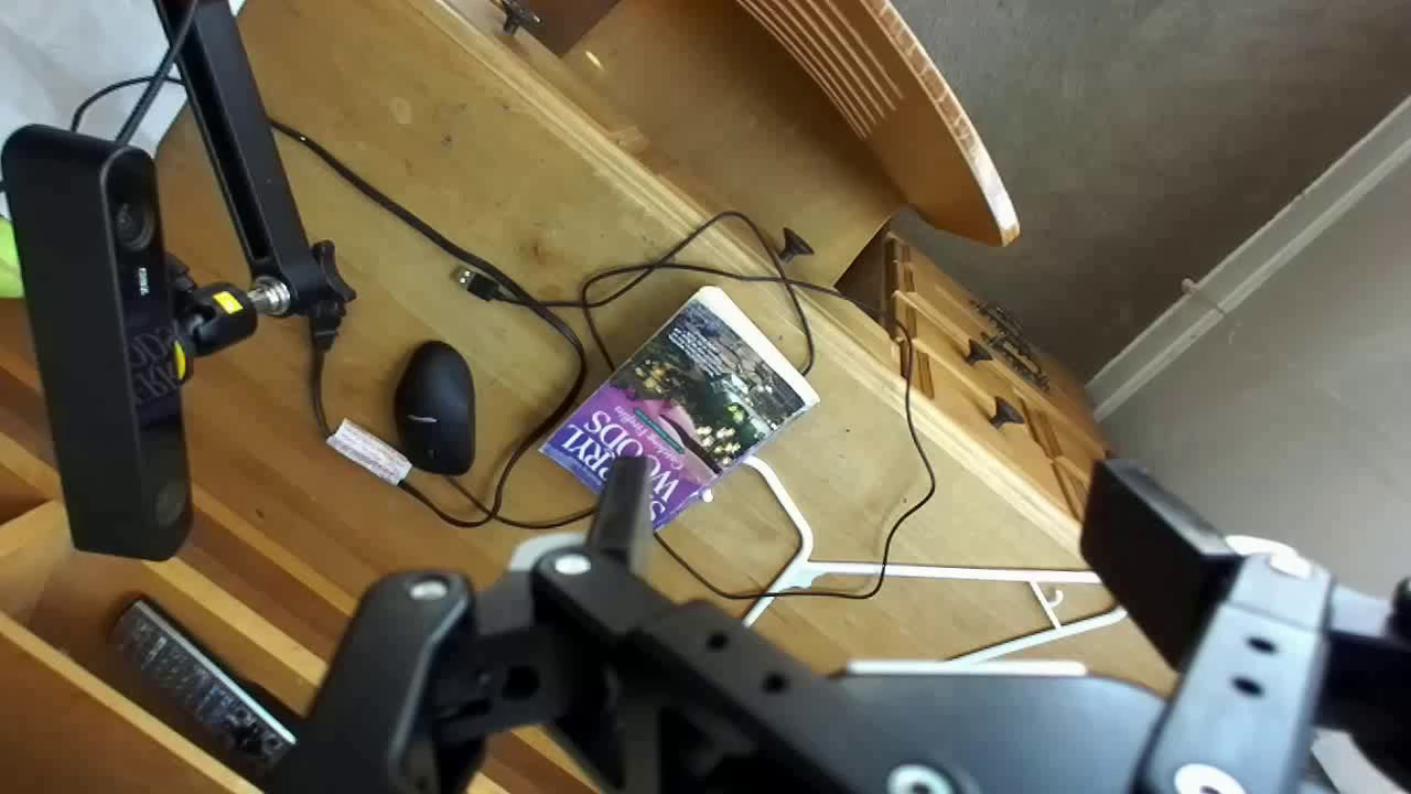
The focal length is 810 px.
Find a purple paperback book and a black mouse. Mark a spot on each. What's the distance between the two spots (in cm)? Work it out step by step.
Purple paperback book: at (689, 409), depth ≈ 51.0 cm
Black mouse: at (435, 409), depth ≈ 54.5 cm
Offset across the image ≈ 17.2 cm
Depth offset = 54.5 - 51.0 = 3.5 cm
Straight-line distance = √(offset across the image² + depth offset²) = √(17.2² + 3.5²) = 17.6 cm
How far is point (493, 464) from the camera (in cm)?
58.3
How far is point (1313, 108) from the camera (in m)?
1.020
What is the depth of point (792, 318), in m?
0.508
